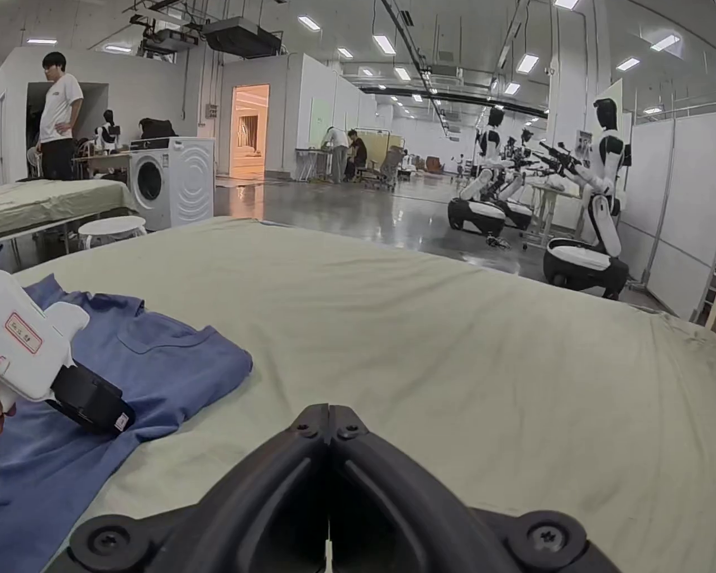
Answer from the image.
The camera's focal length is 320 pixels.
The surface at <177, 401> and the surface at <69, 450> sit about 13.6 cm from each other.
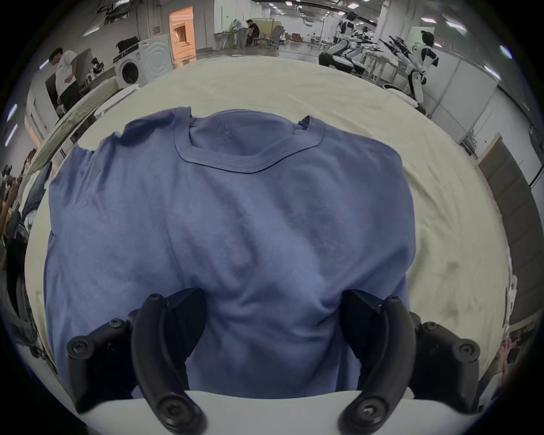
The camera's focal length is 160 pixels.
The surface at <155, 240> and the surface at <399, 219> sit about 27.2 cm from each other.
